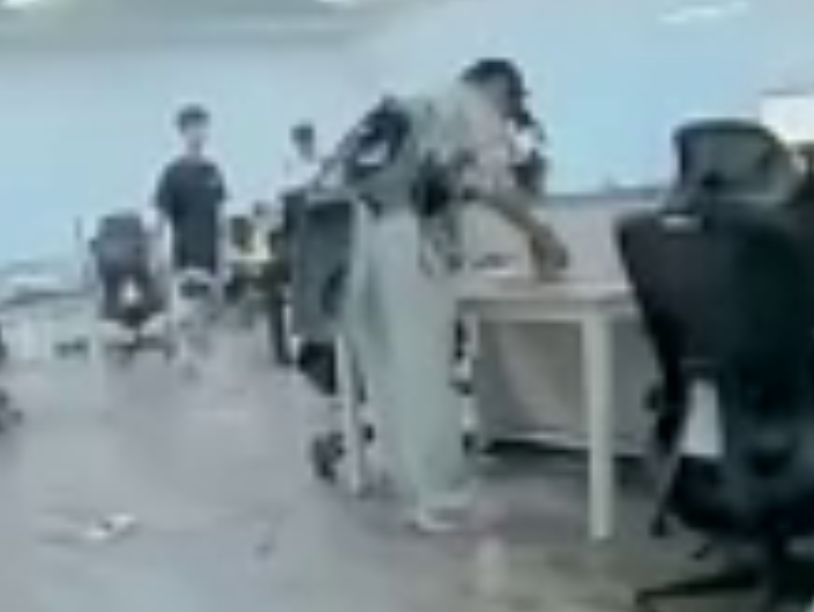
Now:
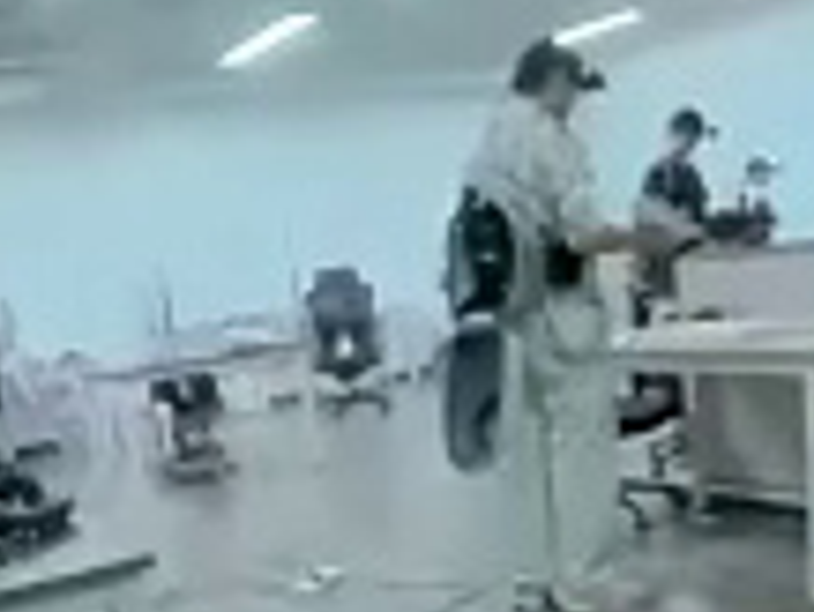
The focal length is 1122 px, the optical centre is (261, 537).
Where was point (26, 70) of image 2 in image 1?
out of view
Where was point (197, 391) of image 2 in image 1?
out of view
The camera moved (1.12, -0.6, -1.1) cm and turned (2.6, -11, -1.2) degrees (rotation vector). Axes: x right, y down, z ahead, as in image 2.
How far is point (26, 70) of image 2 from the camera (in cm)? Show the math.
Match in image 1: out of view, so can't triangulate
Estimated depth ≈ 517.7 cm
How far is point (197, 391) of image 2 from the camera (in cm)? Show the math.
Match in image 1: out of view, so can't triangulate
Estimated depth ≈ 564.4 cm
